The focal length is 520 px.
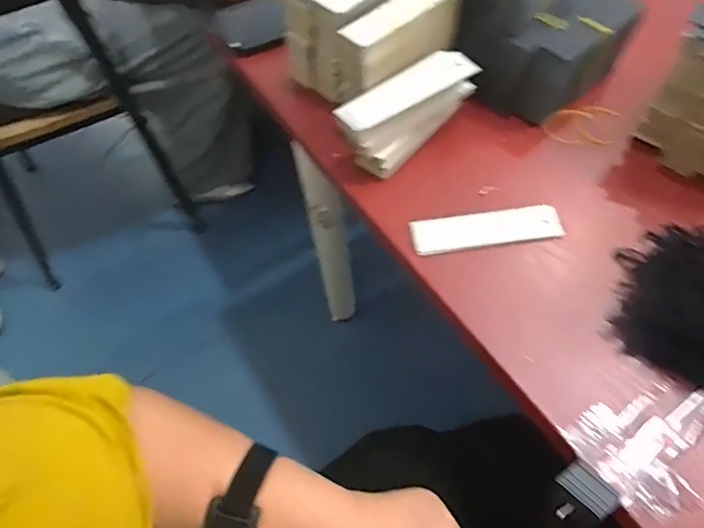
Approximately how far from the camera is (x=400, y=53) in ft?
1.57

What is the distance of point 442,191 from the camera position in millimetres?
494

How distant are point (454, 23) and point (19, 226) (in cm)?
132.8

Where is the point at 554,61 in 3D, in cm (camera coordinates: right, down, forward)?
(18.5, -18.5, 47.9)

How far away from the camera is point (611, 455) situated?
13.91 inches

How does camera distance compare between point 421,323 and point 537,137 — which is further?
point 421,323

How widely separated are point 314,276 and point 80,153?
0.90m

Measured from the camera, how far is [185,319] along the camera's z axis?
1.39 metres

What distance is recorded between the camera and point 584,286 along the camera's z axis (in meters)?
0.44

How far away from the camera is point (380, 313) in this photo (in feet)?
4.58

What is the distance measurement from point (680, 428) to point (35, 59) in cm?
111.3

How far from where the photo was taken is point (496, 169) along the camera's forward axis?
50.2 centimetres

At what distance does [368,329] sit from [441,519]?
3.388 ft

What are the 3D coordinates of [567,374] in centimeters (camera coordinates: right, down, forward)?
(16.8, 8.6, 40.8)

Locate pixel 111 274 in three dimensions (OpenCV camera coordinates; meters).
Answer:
(-0.637, 0.027, 1.385)

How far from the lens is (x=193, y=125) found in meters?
1.25

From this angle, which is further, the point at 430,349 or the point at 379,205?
the point at 430,349

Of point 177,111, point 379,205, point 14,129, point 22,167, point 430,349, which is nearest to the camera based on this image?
point 379,205

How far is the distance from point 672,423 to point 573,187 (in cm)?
22.4

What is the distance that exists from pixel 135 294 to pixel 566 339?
1.20 m

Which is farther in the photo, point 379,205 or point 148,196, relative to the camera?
point 148,196

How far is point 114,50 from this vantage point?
1.00 metres

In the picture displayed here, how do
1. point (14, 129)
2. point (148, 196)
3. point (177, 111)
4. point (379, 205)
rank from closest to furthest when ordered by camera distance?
point (379, 205)
point (14, 129)
point (177, 111)
point (148, 196)
